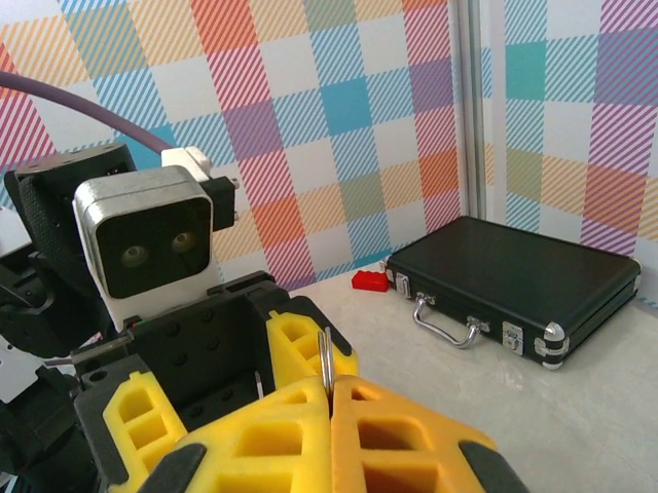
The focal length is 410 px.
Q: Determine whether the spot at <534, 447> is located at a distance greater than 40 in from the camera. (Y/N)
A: N
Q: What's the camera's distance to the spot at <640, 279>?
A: about 21 in
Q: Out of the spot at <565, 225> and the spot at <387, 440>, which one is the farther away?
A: the spot at <565, 225>
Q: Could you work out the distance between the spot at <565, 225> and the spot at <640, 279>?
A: about 6 in
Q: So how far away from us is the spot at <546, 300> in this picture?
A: about 19 in
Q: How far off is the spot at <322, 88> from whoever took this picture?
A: about 28 in
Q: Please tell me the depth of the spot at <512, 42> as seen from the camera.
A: about 26 in
